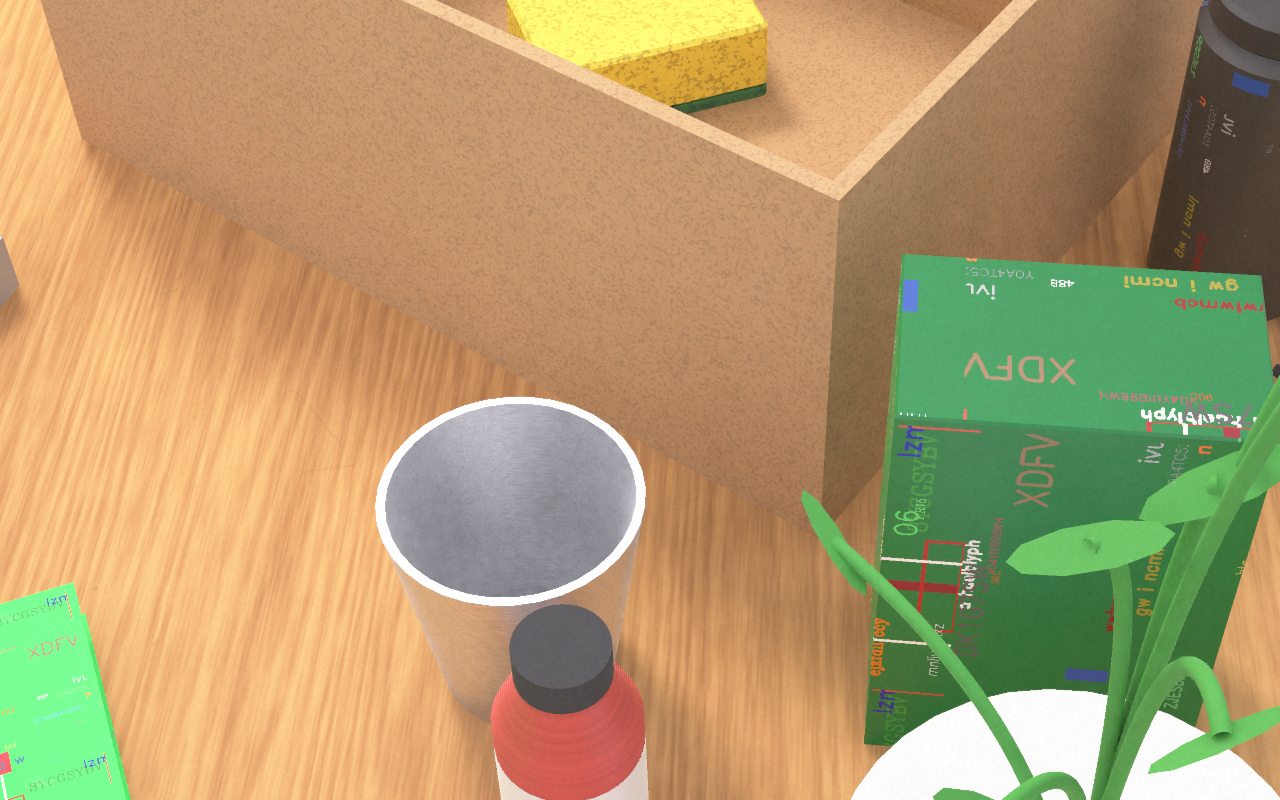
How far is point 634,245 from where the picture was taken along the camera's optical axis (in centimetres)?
73.1

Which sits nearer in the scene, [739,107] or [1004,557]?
[1004,557]

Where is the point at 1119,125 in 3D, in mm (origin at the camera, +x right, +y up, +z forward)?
(198, 113, 858)

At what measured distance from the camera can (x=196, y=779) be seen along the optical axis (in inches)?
28.03

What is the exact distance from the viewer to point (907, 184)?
0.69 metres

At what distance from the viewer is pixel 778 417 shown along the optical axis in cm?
74.2

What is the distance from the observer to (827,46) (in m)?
0.97

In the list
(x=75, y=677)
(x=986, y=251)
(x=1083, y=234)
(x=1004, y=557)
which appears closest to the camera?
(x=1004, y=557)

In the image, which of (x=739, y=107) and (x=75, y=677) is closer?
(x=75, y=677)

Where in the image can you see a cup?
(508, 529)

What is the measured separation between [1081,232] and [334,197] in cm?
31.4

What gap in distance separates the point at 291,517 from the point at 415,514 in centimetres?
10.2

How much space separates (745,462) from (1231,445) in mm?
231

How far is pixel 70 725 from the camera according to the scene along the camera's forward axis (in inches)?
27.74

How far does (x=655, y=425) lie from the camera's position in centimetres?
79.6

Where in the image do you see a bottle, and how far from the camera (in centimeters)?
(568, 713), 60.1 centimeters

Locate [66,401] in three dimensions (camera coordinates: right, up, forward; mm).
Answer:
(-230, -1, 833)

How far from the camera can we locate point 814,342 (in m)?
0.70

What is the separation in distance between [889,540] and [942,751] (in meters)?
0.08
